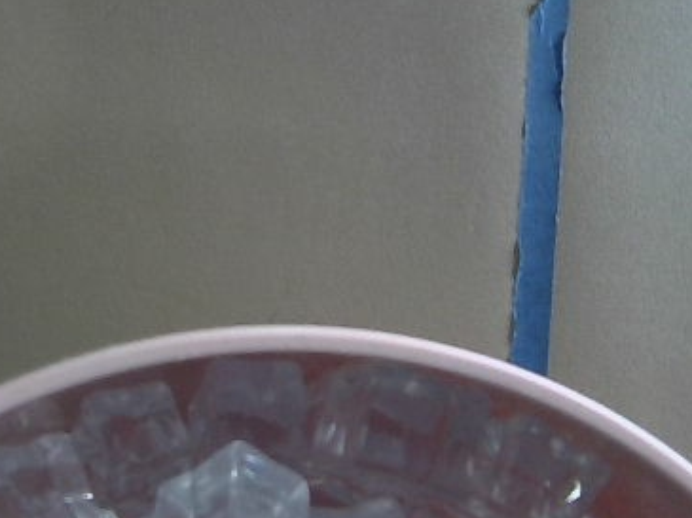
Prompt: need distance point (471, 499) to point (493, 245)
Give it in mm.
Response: 80 millimetres

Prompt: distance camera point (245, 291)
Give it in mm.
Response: 224 millimetres

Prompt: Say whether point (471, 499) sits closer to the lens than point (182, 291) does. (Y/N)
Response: Y

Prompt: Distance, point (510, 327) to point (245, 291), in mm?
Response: 70 millimetres

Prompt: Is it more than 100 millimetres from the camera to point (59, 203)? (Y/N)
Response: Y

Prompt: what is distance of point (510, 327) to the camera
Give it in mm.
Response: 235 millimetres

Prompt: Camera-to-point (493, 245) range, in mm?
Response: 233 millimetres

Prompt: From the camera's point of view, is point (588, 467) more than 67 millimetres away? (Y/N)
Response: Y

